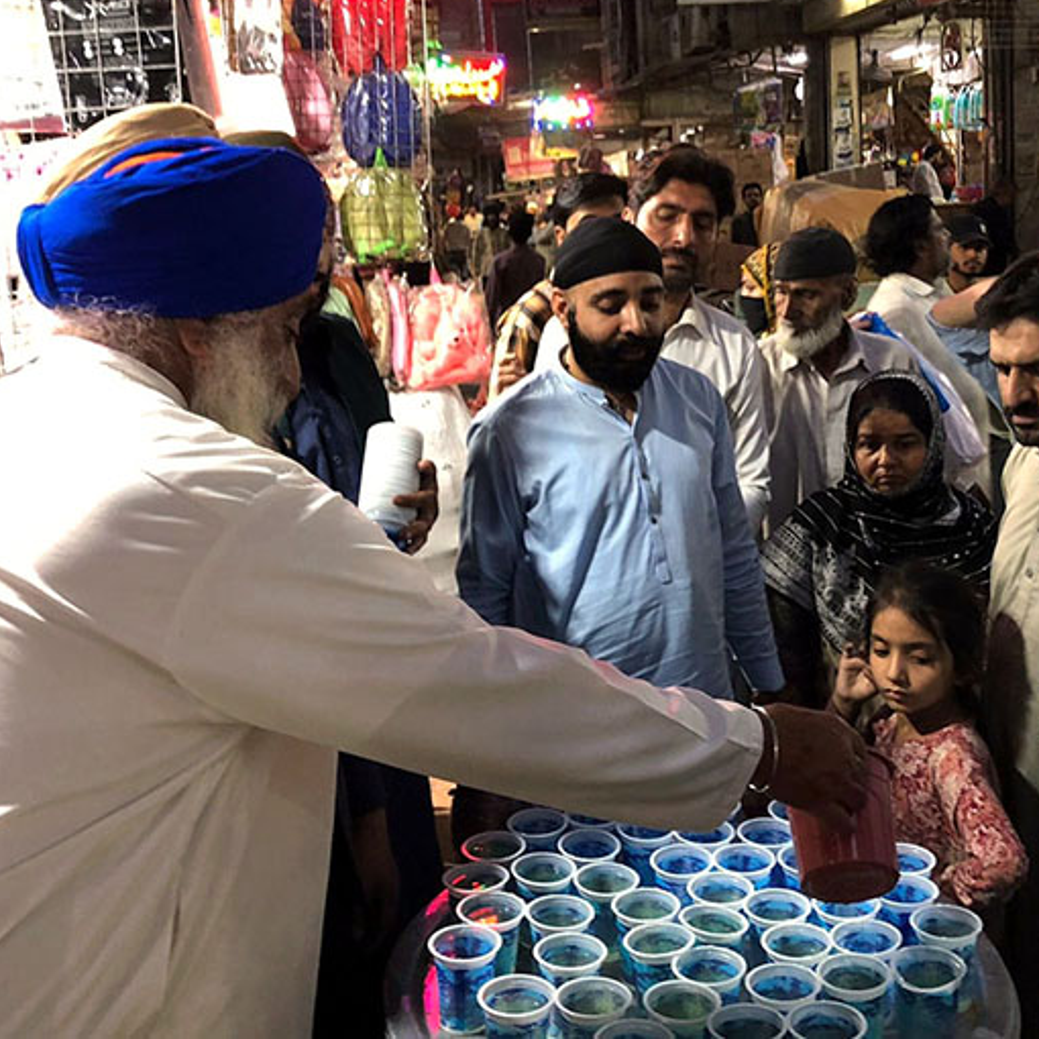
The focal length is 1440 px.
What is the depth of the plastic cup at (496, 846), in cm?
215.2
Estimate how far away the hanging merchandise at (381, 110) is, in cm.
434.0
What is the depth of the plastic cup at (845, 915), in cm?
192.1
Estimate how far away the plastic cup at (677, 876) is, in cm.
208.0
